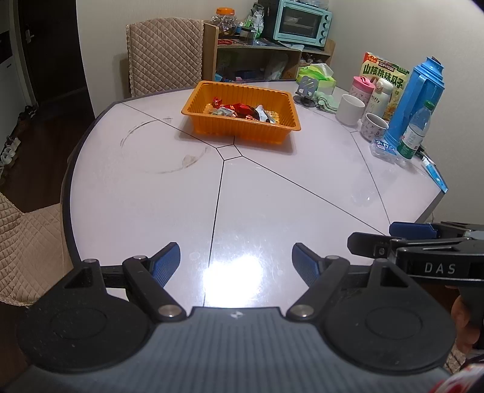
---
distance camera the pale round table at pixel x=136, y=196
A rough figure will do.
Somewhere near 16 in.

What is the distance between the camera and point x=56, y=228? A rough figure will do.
25 in or so.

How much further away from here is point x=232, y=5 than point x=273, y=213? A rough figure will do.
I'd say 29 in.

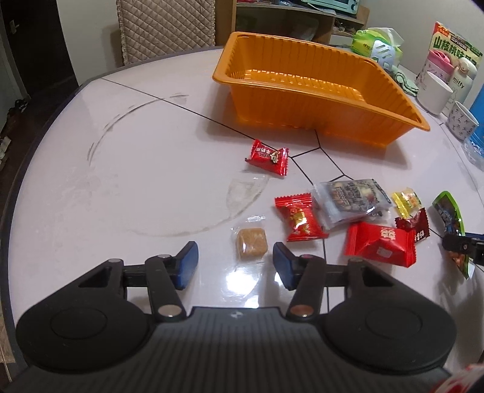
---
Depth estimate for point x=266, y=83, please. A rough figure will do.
Around 8 in.

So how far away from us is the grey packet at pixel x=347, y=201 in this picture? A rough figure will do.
Around 7 in.

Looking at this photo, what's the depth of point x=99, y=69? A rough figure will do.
About 37 in.

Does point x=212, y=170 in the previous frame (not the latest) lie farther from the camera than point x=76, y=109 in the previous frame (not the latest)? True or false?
false

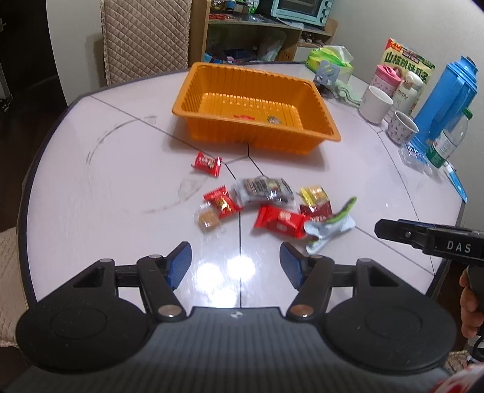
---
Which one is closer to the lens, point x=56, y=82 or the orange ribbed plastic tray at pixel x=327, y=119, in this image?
Closer: the orange ribbed plastic tray at pixel x=327, y=119

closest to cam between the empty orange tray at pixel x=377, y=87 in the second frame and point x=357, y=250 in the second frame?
I'd say point x=357, y=250 in the second frame.

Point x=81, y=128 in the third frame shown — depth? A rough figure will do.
The camera is 14 in from point x=81, y=128 in the third frame shown.

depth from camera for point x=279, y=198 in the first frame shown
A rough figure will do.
The camera is 17 in from point x=279, y=198 in the first frame shown.

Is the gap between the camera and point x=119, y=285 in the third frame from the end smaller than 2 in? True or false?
false

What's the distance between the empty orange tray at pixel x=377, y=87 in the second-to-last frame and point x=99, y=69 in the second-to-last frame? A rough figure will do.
roughly 51 in

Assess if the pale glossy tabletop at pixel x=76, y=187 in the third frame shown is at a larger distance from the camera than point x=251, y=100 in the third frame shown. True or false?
false

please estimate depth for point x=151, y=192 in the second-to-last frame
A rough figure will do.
It's roughly 8 in from the lens.

